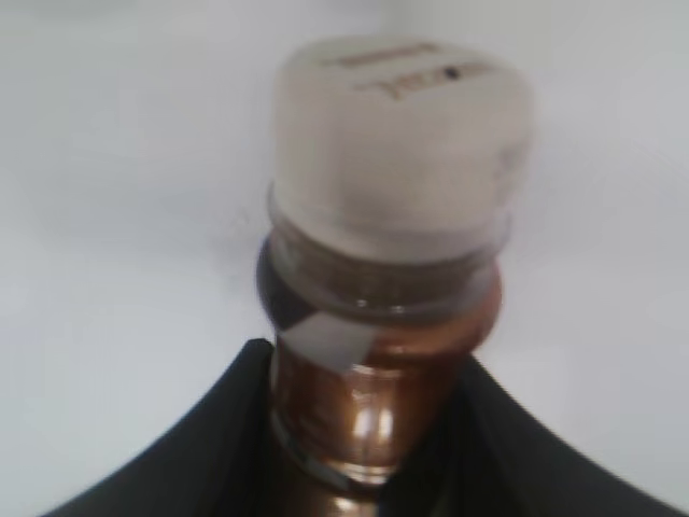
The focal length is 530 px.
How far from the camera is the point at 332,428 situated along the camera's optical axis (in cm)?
8.4

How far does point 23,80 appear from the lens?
0.418 feet

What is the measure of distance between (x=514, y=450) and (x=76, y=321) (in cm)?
14.6

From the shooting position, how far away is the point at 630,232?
0.466 feet

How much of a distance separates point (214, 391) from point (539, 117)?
0.094 m

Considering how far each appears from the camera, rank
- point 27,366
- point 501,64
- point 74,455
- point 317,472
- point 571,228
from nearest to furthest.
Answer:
point 317,472 < point 501,64 < point 571,228 < point 27,366 < point 74,455

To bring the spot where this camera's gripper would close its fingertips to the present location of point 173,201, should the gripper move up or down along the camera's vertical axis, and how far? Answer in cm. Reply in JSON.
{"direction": "up", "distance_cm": 4.2}

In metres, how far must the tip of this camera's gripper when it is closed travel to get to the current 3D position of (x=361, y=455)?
0.035

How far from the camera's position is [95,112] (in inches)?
5.17

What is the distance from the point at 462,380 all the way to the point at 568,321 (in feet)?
0.256

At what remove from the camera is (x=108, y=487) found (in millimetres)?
67

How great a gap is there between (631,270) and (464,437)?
8.7 cm

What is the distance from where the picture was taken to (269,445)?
0.316ft

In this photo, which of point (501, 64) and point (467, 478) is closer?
point (467, 478)

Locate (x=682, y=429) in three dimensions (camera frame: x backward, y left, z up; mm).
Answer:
(-185, -117, -65)

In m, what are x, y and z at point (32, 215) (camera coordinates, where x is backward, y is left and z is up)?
(-0.150, 0.087, 0.007)

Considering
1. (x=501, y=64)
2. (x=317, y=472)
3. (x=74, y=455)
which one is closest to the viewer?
(x=317, y=472)

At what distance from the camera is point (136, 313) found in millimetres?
168

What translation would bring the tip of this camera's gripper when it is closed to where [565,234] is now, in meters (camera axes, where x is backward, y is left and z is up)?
(-0.023, -0.057, 0.034)

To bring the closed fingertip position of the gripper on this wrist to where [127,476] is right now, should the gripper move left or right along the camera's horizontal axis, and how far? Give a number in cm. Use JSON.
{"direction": "left", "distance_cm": 3.1}

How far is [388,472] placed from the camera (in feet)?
0.286

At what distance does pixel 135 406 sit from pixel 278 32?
0.471ft

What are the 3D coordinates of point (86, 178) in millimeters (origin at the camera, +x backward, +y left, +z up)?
(-142, 69, 17)

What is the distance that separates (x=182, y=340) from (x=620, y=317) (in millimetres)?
136

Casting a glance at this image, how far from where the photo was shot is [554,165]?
132 mm

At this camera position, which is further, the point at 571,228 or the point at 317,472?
the point at 571,228

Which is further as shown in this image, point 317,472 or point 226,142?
point 226,142
